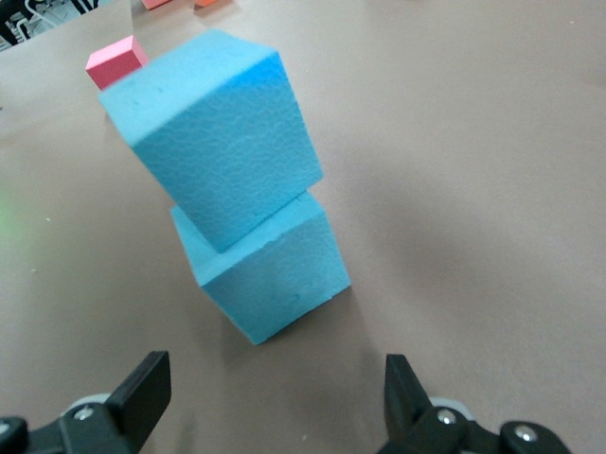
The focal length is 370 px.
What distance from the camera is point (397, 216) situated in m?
0.216

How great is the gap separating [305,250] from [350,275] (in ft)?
0.158

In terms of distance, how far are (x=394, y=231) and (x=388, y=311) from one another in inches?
1.99

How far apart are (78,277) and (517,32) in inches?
15.82

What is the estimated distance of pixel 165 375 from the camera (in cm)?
14.5

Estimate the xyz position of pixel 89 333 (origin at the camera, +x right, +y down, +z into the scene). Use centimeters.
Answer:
(-13.6, 6.6, 22.8)

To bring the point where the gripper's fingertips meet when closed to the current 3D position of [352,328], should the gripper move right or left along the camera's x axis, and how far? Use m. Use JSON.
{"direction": "right", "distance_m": 0.034}

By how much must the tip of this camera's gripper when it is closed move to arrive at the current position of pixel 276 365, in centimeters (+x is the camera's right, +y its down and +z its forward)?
(-0.3, 0.7, 1.4)

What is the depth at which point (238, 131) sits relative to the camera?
0.418 ft

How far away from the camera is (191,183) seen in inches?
5.06

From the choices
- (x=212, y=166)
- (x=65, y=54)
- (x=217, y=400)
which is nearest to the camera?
(x=212, y=166)

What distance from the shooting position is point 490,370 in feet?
0.489

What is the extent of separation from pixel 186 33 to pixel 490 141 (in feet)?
1.776

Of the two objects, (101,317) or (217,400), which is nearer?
(217,400)

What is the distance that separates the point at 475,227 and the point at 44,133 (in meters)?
0.541

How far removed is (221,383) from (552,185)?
0.204 meters

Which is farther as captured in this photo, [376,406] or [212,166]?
[376,406]

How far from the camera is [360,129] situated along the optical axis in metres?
0.282

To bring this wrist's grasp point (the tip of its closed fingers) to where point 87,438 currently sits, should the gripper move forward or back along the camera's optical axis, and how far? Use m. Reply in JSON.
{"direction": "back", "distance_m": 0.069}

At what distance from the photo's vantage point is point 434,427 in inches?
3.90

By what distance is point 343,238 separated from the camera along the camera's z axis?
8.54 inches

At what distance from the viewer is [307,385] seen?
0.167 m

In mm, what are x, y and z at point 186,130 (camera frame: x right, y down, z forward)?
(-38, -31, 117)

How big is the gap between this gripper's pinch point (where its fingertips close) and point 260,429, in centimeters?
3.1

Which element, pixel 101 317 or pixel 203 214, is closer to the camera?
pixel 203 214

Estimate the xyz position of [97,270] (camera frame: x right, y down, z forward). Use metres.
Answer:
(-0.152, 0.031, 0.266)

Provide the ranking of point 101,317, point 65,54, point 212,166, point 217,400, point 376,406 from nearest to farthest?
point 212,166 → point 376,406 → point 217,400 → point 101,317 → point 65,54
